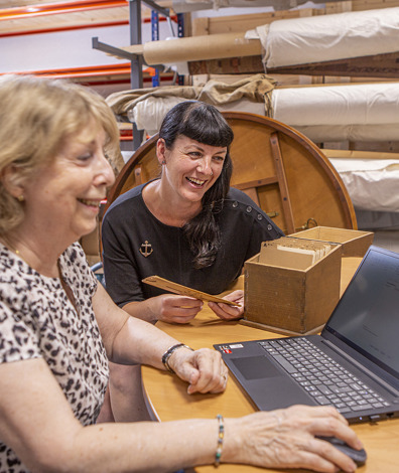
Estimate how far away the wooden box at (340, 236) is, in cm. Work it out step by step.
Opposite edges: (288, 235), (371, 244)
True size ≈ 34.5 cm
Apparent size = √((371 − 288)² + (244 − 235)²) = 83 px
Focal length ≈ 460 px
Depth = focal length × true size ÷ apparent size = 460 × 34.5 ÷ 83 = 191.2 cm
